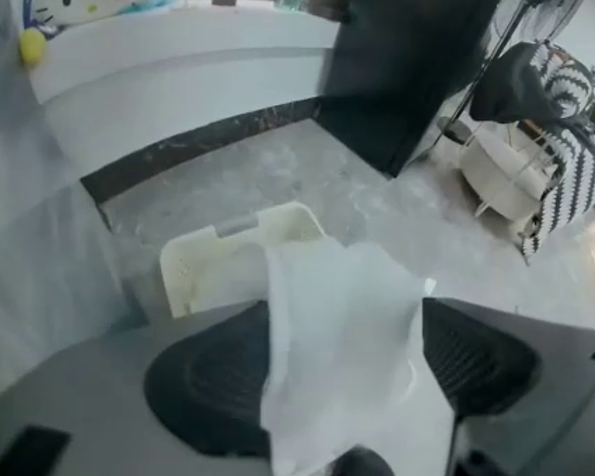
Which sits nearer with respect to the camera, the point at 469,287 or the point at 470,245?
the point at 469,287

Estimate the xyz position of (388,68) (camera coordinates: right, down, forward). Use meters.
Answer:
(0.238, -0.481, 0.439)

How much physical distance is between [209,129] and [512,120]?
0.907 metres

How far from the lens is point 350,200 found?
1.994ft

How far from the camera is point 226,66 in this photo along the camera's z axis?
0.427 m

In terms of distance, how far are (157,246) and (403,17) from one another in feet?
2.725

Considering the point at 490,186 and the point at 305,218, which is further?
the point at 490,186

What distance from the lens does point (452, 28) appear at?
249 mm

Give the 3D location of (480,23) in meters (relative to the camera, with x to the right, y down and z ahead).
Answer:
(0.376, -0.462, 0.195)

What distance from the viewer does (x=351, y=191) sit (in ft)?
2.050

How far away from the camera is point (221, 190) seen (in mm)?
561

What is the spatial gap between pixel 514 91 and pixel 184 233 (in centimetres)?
94.1

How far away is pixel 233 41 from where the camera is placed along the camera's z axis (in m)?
0.378

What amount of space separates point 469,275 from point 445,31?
0.702 metres

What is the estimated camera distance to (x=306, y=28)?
17.12 inches

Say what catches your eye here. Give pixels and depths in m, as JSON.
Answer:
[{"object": "pale plastic basket", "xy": [209, 257], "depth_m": 0.368}]

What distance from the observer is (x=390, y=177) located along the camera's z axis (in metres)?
0.686

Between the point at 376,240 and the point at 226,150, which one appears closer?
the point at 376,240
